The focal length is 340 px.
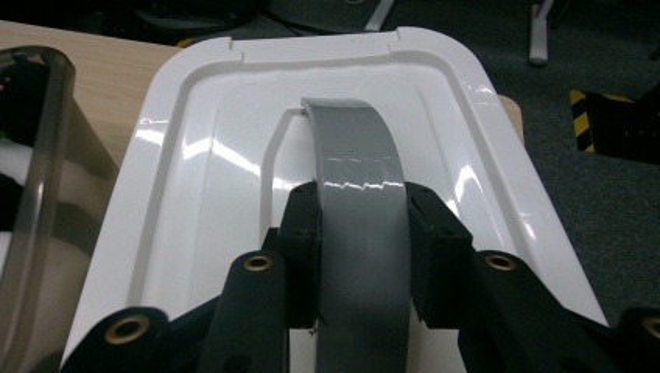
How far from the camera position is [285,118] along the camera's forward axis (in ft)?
0.544

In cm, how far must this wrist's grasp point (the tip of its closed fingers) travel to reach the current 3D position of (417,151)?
5.8

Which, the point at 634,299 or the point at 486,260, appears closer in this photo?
the point at 486,260

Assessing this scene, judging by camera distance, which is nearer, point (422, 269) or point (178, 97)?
point (422, 269)

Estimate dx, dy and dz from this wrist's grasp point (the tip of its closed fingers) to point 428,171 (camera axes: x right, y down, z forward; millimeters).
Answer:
(34, -13, 35)

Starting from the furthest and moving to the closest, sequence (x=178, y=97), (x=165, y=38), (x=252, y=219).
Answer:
(x=165, y=38) > (x=178, y=97) > (x=252, y=219)

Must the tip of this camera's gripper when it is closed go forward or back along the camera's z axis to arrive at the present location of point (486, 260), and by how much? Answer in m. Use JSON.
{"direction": "back", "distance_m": 0.044}

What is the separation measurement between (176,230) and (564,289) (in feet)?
0.421

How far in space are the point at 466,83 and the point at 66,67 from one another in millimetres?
240

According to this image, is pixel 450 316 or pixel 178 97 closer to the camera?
pixel 450 316

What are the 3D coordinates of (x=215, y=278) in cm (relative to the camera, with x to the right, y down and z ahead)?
(-3.8, 3.1, 11.1)

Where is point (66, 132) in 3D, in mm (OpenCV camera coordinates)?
(-147, -30, 187)

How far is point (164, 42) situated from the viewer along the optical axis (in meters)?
1.631

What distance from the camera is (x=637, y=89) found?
1.385 meters

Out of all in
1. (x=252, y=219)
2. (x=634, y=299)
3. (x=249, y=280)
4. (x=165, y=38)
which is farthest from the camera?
(x=165, y=38)

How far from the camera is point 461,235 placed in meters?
0.070

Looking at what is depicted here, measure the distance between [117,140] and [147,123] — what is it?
0.244 meters

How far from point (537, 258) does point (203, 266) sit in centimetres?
10.9

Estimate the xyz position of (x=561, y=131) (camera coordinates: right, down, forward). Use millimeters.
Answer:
(860, -204, 1246)

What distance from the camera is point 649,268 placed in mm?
947

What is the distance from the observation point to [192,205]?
13.2 centimetres

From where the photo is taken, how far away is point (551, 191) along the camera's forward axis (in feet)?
3.591

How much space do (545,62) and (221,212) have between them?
1747 mm

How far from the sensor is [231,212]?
13.2 cm

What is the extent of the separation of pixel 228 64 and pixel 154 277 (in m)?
0.118

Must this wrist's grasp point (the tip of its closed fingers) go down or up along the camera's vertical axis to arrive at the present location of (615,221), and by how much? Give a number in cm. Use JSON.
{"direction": "down", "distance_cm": 10.2}

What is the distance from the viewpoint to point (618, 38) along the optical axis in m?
1.614
